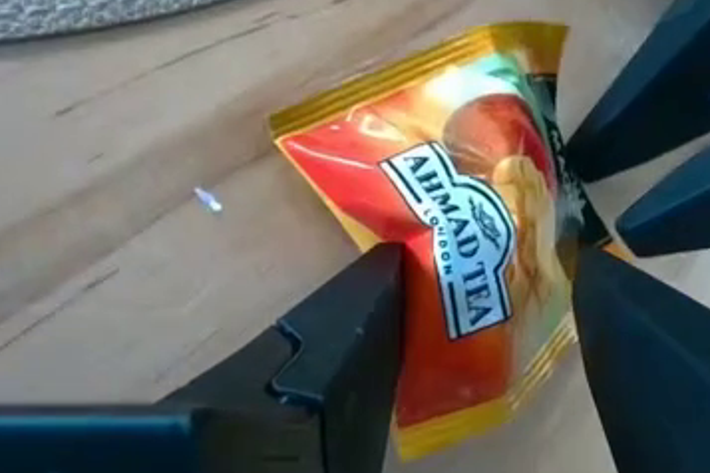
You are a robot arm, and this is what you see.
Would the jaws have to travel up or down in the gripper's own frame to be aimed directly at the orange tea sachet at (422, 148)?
The gripper should go up.
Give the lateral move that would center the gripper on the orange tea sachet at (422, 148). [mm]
Close to 13 millimeters to the left.
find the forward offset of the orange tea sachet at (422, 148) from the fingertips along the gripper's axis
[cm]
0.7 centimeters or so.
